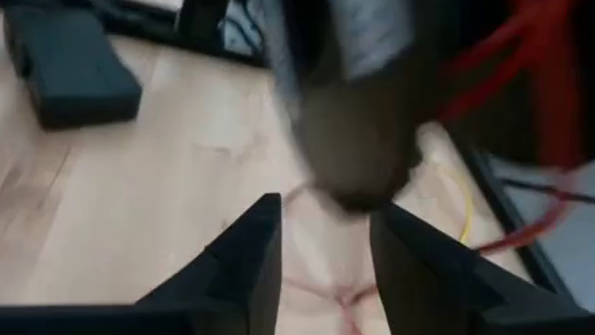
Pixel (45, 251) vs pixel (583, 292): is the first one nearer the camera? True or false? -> true
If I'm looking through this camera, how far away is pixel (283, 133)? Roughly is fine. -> roughly 495 mm
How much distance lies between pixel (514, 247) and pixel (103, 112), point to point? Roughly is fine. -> roughly 443 mm
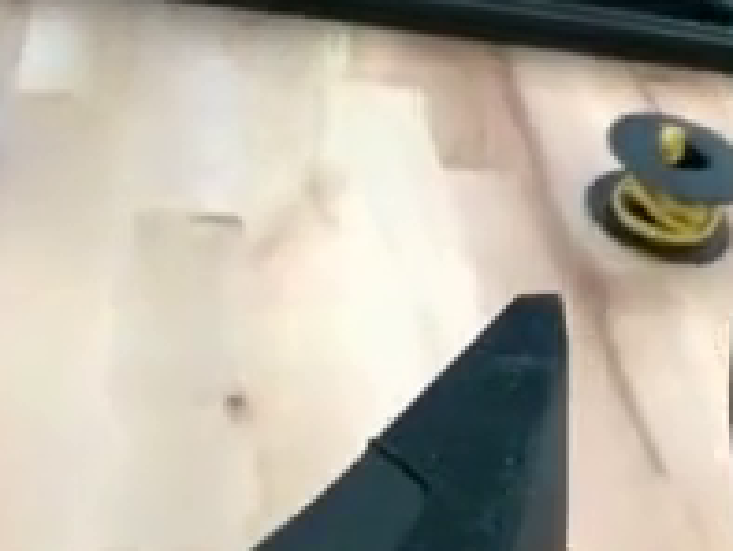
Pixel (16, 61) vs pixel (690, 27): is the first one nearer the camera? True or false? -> true
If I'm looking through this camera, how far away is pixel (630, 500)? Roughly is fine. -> roughly 395 mm
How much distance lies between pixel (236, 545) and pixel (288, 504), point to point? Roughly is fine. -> roughly 22 mm
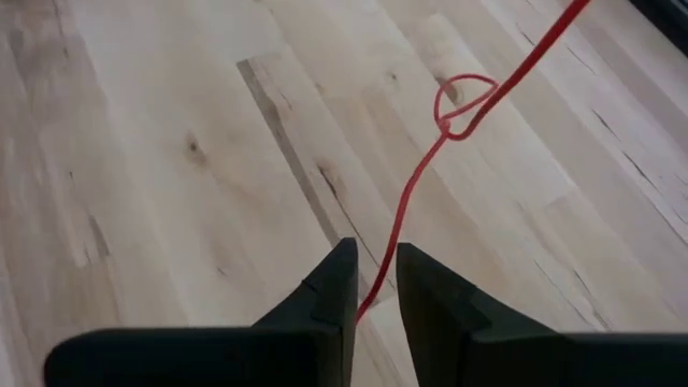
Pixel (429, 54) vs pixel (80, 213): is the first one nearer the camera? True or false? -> false
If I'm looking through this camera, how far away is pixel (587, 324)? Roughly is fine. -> roughly 210 mm
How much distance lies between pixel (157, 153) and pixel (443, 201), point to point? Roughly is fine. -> roughly 189 mm
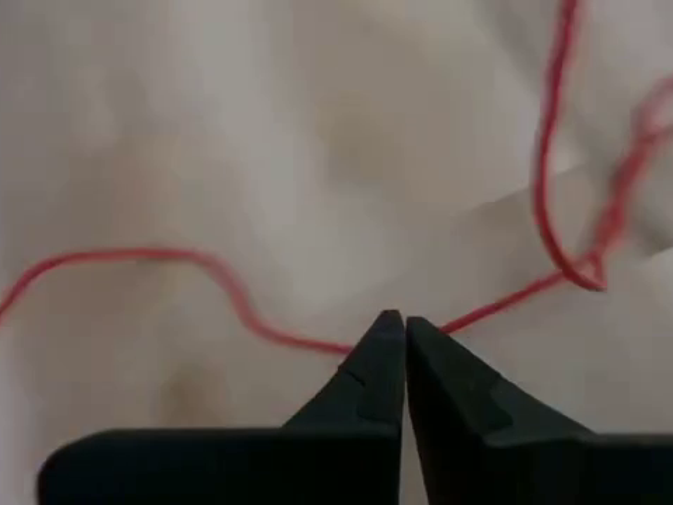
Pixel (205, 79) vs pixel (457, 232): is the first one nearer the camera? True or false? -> false
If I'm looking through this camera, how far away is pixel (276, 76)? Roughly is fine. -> roughly 147 mm
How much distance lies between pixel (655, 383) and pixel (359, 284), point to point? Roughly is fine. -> roughly 77 mm
